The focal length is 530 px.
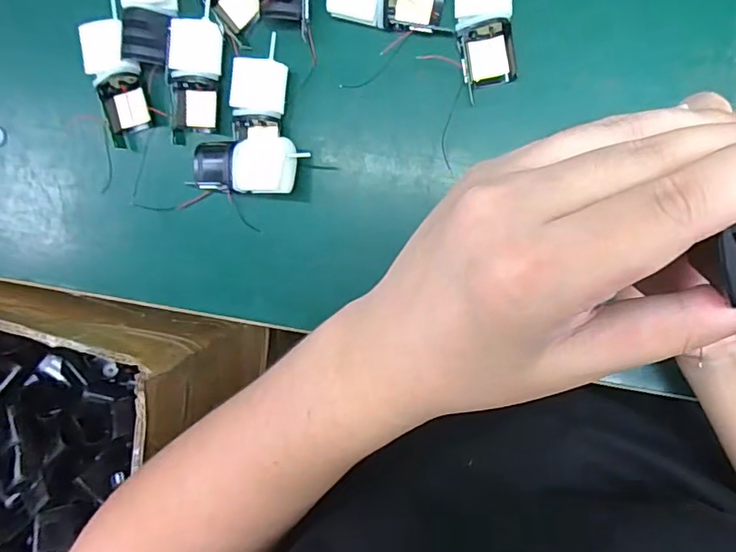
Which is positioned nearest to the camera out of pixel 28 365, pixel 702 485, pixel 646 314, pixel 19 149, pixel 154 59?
pixel 646 314

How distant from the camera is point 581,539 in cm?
24.7

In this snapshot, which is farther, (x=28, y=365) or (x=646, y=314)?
(x=28, y=365)

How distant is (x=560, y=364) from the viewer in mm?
167

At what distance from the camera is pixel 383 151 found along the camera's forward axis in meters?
0.379

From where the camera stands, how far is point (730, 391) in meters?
0.258

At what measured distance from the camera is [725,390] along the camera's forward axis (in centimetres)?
26.0

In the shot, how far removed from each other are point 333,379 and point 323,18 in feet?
0.901

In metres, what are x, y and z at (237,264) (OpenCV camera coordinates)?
(-0.097, -0.008, 0.410)

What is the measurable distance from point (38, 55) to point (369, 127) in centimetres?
26.0

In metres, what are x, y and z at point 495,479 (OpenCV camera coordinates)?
(0.070, 0.111, 0.281)

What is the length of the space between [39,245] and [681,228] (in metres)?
0.461

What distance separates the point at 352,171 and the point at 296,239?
6.6cm

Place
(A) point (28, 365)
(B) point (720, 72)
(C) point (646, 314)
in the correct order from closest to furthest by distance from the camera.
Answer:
1. (C) point (646, 314)
2. (B) point (720, 72)
3. (A) point (28, 365)

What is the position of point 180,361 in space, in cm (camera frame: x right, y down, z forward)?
(-13.6, 6.3, 40.2)

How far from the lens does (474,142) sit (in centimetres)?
36.2

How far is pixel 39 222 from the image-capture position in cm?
43.6

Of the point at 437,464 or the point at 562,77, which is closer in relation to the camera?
the point at 437,464

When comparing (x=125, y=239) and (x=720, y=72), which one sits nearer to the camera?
(x=720, y=72)

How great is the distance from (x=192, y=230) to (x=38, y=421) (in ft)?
1.031

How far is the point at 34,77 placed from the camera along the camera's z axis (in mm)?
425

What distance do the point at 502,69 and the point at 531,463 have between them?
25.3 centimetres

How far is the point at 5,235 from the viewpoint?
45.2 cm
